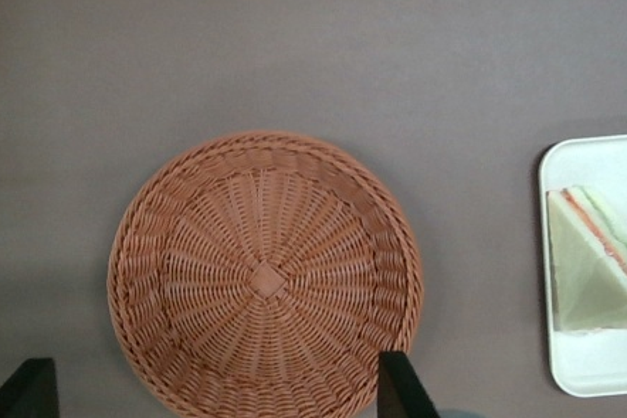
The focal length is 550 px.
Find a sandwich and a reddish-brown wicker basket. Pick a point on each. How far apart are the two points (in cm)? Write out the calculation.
Sandwich: at (607, 285), depth ≈ 53.3 cm
Reddish-brown wicker basket: at (264, 267), depth ≈ 55.1 cm
Difference in the image plane ≈ 33.6 cm
Depth difference = 55.1 - 53.3 = 1.8 cm
Distance = sqrt(difference in the image plane^2 + depth difference^2) = sqrt(33.6^2 + 1.8^2) = 33.6 cm
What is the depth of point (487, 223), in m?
0.560
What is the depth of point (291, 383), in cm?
54.9
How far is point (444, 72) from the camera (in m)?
0.552
